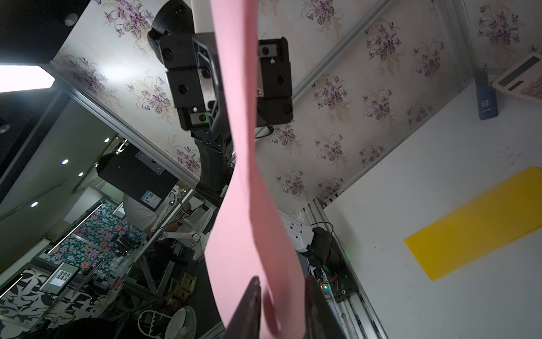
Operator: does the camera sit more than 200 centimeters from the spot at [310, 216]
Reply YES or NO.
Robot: NO
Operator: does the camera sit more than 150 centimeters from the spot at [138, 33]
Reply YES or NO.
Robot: NO
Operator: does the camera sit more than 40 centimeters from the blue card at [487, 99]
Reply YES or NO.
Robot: YES
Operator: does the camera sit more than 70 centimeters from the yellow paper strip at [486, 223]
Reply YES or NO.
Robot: NO
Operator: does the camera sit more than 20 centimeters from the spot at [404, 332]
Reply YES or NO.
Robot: YES
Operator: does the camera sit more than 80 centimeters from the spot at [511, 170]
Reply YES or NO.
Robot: NO
